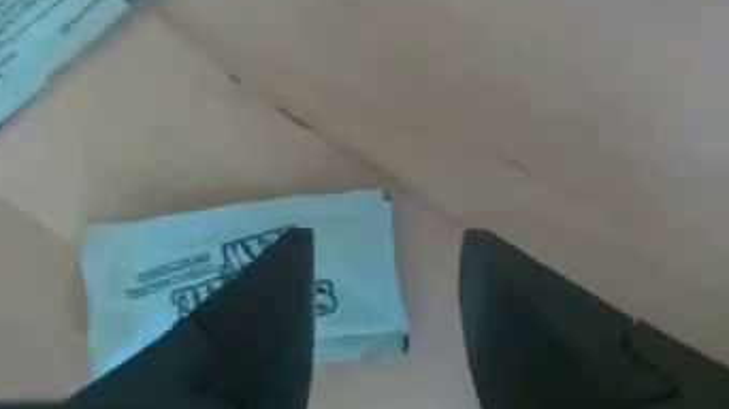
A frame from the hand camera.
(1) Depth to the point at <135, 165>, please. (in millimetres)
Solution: 128 millimetres
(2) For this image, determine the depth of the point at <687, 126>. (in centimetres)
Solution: 12.7 centimetres
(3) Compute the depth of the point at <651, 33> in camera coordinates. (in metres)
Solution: 0.123 metres
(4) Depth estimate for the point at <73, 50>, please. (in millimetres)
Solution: 123 millimetres
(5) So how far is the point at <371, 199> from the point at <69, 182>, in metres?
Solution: 0.058 metres
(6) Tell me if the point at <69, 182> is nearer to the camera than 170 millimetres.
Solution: Yes
